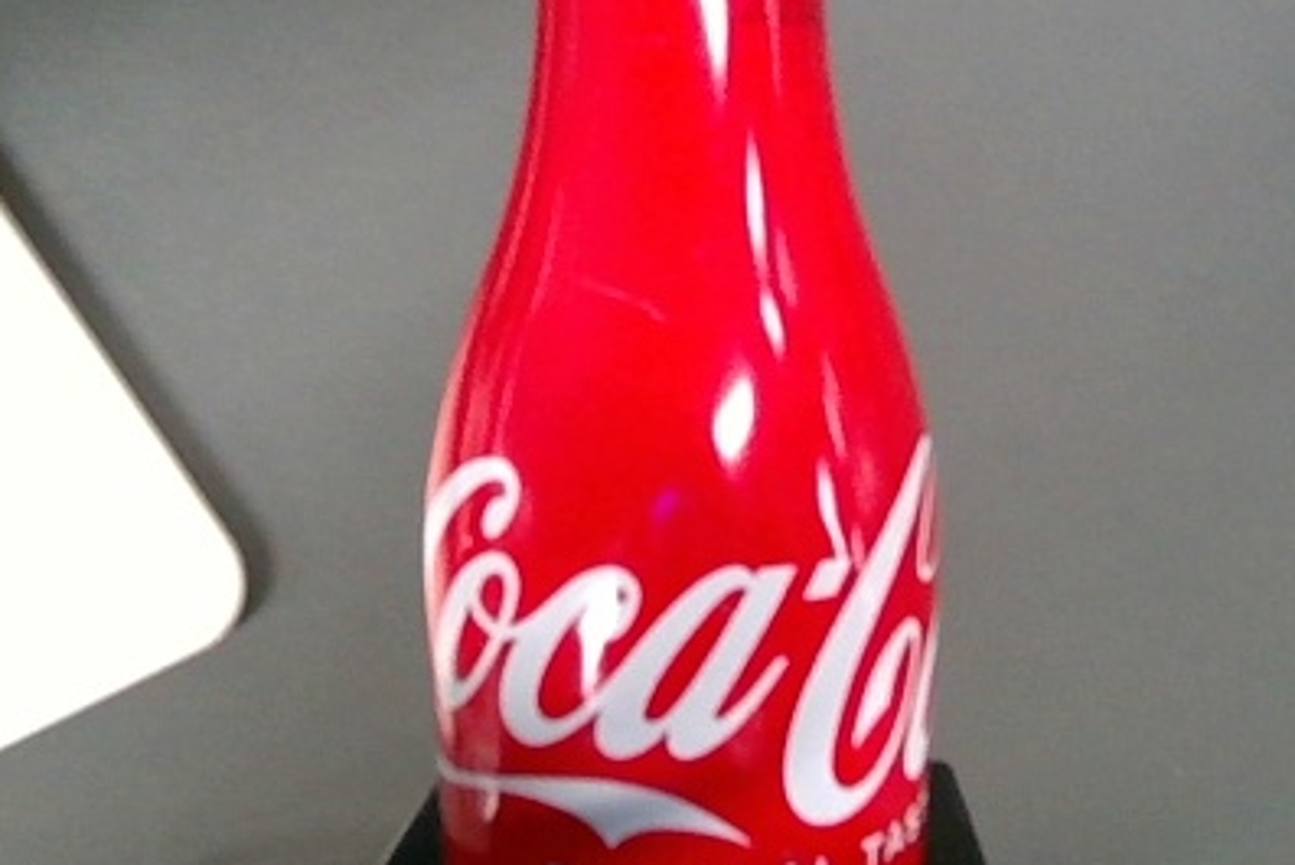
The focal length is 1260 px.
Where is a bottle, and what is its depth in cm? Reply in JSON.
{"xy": [676, 536], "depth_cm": 10.1}
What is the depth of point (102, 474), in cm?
48.4
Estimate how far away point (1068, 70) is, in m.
0.47
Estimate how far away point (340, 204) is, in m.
0.47
